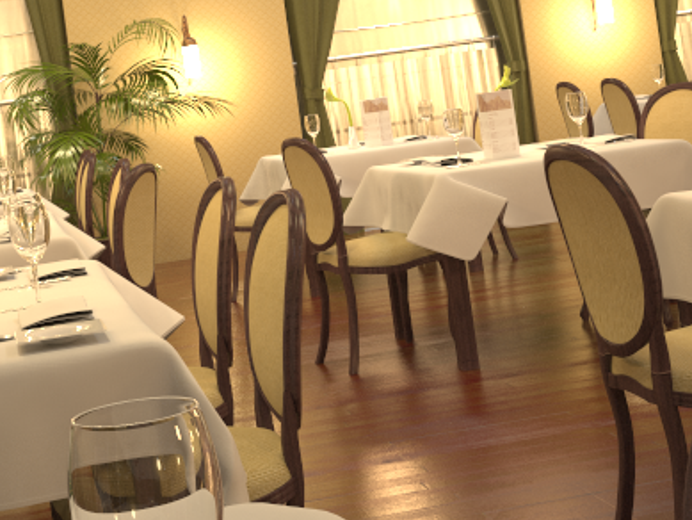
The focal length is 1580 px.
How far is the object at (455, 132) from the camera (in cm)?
634.3
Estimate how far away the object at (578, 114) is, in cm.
630.0
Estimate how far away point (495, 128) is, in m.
6.41
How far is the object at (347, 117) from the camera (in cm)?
923.0
